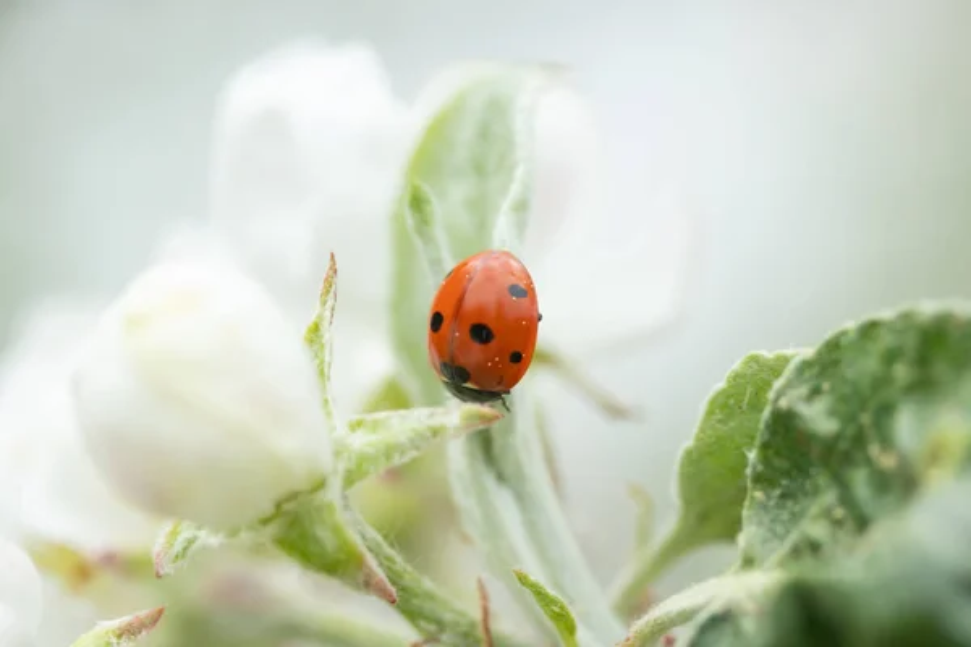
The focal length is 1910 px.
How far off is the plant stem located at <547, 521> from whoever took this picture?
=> 8.7 centimetres
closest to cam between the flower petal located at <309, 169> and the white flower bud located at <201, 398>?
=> The white flower bud
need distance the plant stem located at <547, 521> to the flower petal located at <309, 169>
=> 3.1 centimetres
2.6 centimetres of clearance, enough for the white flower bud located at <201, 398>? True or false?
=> True
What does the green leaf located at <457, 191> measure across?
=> 0.6 centimetres
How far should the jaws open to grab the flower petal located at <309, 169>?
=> 1.1 centimetres
